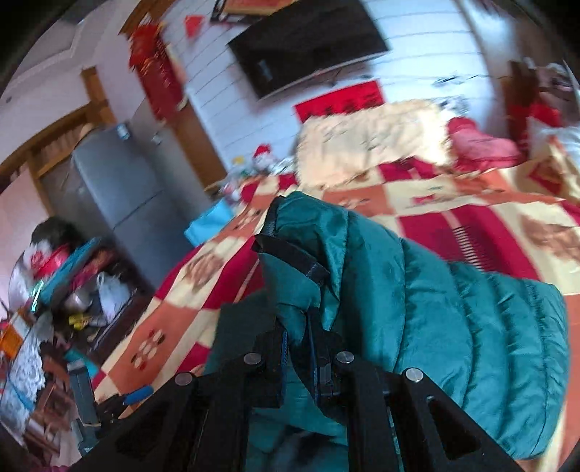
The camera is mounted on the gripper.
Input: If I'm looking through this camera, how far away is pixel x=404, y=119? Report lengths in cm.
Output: I'd estimate 79 centimetres.
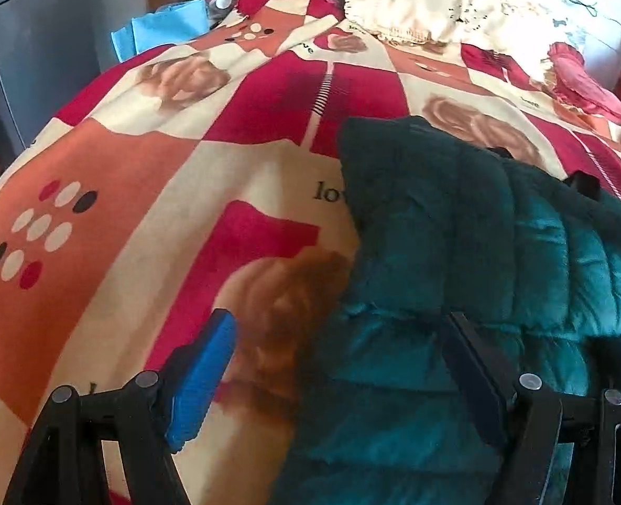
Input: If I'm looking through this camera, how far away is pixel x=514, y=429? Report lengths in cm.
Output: I'd estimate 6 centimetres.
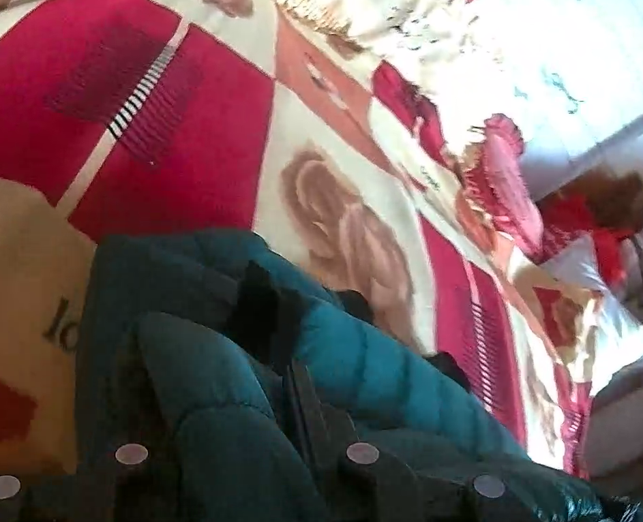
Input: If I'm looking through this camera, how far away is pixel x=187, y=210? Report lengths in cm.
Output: I'd estimate 29 centimetres.
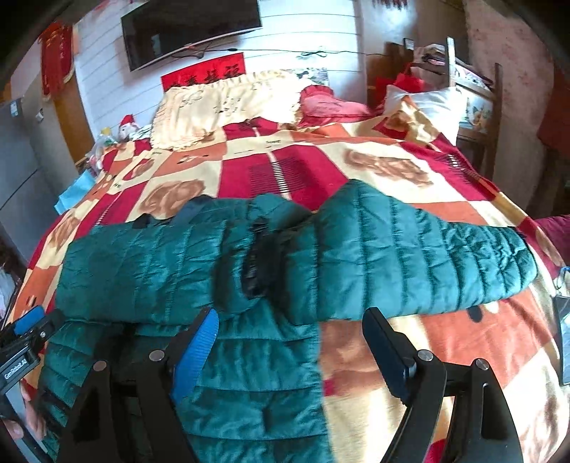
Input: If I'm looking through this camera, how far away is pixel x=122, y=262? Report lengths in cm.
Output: I'd estimate 23 centimetres.
